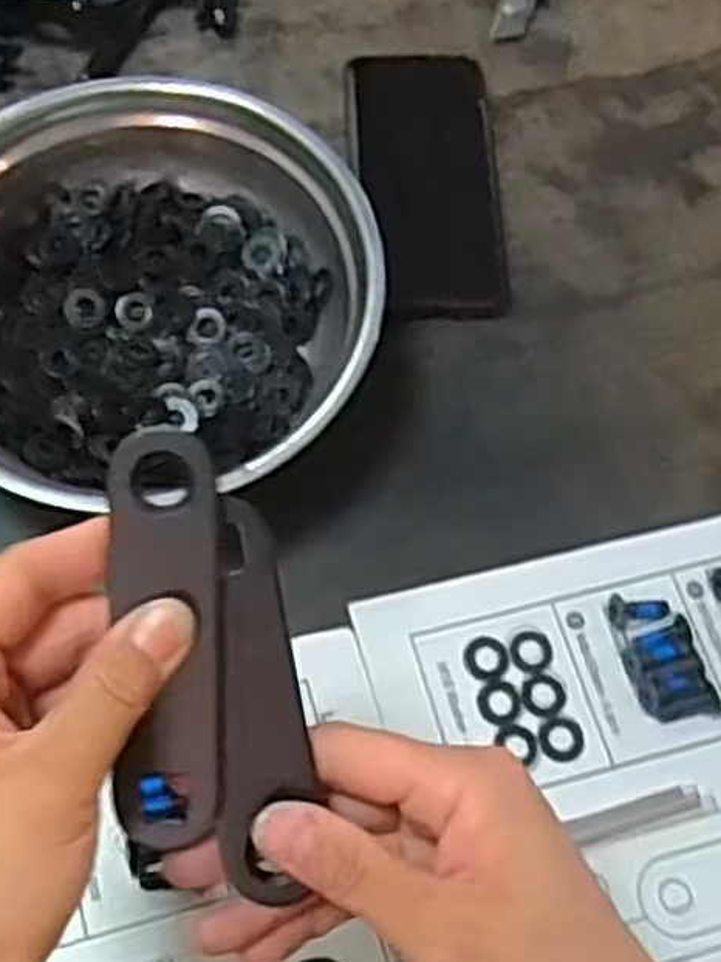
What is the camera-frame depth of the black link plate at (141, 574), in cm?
29.2
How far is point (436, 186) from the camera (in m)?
0.56
